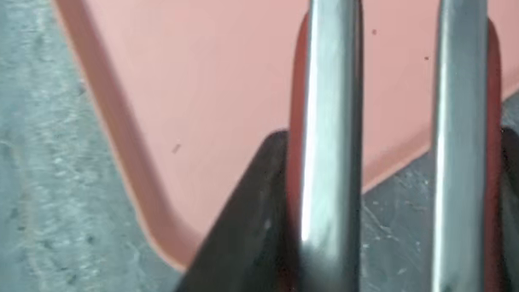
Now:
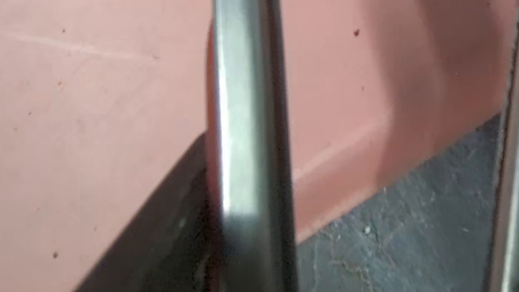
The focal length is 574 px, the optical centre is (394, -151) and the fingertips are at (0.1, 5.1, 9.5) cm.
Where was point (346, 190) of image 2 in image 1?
[409, 152]
